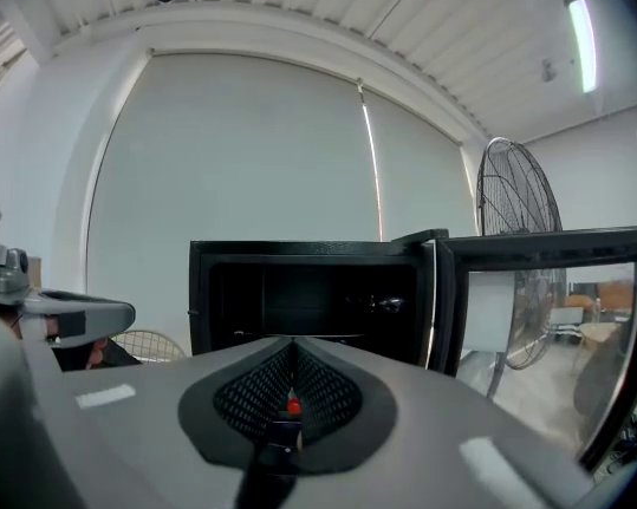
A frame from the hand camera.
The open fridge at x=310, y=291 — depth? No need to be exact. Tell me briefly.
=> 558 millimeters.
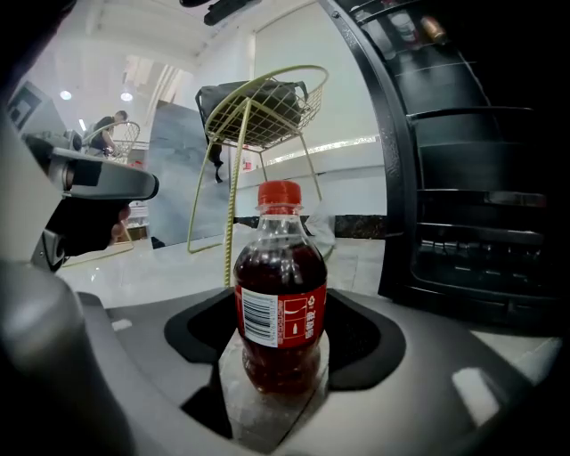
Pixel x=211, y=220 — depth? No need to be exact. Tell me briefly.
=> 787 millimeters.
